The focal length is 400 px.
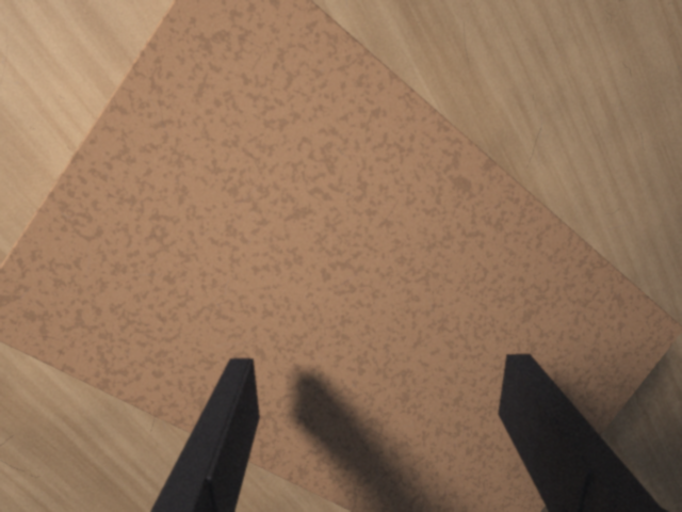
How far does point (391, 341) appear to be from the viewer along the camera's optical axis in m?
0.146

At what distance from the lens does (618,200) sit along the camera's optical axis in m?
0.230

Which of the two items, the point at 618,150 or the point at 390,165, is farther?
the point at 618,150

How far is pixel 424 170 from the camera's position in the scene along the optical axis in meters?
0.135

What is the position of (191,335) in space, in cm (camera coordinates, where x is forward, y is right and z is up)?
(13.2, -5.0, -2.6)

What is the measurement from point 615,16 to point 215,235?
232mm

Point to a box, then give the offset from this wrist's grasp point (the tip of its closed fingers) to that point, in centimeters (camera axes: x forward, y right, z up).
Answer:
[318, 266], offset (1.7, -1.9, 3.5)

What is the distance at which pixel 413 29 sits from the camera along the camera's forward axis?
0.191 m

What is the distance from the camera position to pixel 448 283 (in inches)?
5.72

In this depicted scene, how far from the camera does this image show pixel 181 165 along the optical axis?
121mm

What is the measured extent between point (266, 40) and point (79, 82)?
4.11 inches

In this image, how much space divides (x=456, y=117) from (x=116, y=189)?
160 mm

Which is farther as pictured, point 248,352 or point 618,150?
point 618,150

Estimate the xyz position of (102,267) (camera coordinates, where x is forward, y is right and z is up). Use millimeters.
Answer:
(123, -74, -3)

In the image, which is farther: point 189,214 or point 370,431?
point 370,431

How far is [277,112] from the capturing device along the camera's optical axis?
0.123m

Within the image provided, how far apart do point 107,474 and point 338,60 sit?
0.748 feet

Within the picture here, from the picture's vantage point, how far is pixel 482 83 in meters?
0.202
